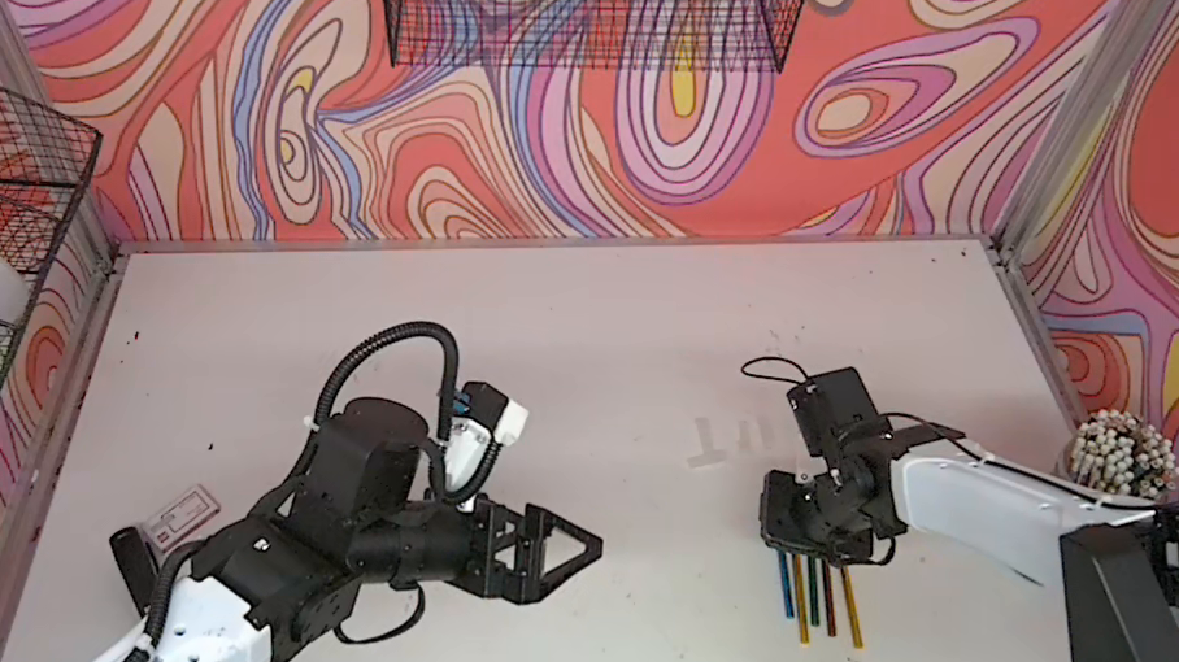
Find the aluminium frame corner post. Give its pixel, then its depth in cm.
(100, 236), 122.3 cm
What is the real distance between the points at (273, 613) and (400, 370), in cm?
15.8
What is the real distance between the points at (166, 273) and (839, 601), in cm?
90.7
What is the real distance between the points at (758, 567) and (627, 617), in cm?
13.9
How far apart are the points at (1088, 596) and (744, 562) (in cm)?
46.3
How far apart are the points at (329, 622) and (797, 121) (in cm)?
83.7
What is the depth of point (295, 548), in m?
0.580
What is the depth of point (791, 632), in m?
0.905
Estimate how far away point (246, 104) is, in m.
1.111
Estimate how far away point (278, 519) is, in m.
0.615
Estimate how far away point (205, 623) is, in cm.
52.1
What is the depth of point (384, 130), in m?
1.138
